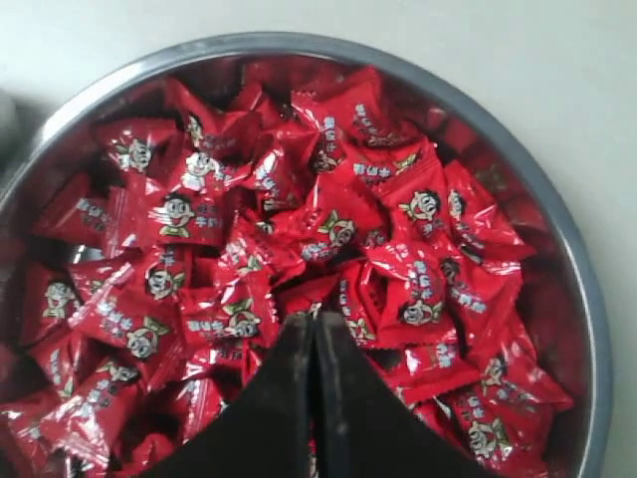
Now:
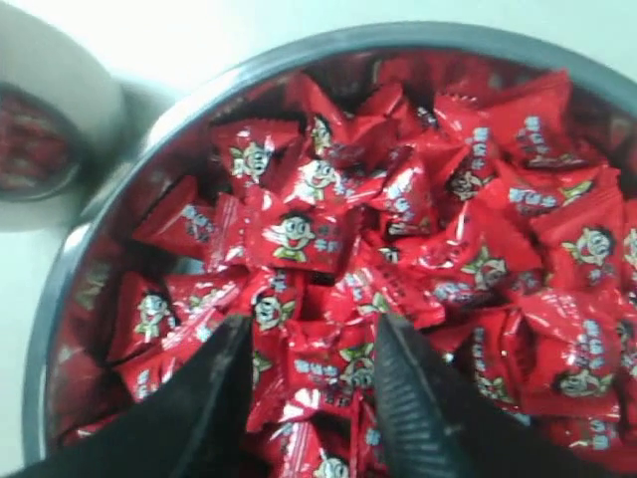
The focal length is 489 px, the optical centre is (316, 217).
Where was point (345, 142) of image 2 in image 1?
[215, 134]
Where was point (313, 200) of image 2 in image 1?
[196, 187]
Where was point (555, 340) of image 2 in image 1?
[396, 280]
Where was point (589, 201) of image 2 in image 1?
[416, 170]
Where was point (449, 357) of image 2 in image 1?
[316, 304]
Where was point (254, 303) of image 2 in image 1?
[147, 277]
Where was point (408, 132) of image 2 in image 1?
[271, 124]
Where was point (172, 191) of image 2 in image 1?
[66, 187]
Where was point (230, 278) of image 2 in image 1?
[126, 260]
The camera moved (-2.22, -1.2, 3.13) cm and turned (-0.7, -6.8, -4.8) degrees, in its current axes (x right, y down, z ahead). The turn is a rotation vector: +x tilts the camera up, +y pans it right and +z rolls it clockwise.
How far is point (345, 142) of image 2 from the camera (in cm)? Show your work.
In image 1: (215, 134)
Lens distortion: small
Without the rotation = (215, 134) rotated by (0.7, 6.8, 4.8) degrees = (282, 124)
Disparity in x = 282 - 345 = -63 px
Pixels from centre = 282 - 316 = -34 px
Depth = (focal length * move right - pixels from centre * move ahead) / disparity = (489 * (-2.22) - (-34) * 3.13) / (-63) = (-1085.58 - (-106.42)) / (-63) = -979.16 / (-63) = 15.5 cm
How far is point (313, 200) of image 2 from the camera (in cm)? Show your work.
In image 1: (196, 187)
Lens distortion: small
Without the rotation = (196, 187) rotated by (0.7, 6.8, 4.8) degrees = (259, 174)
Disparity in x = 259 - 313 = -54 px
Pixels from centre = 259 - 316 = -57 px
Depth = (focal length * move right - pixels from centre * move ahead) / disparity = (489 * (-2.22) - (-57) * 3.13) / (-54) = (-1085.58 - (-178.41)) / (-54) = -907.17 / (-54) = 16.8 cm
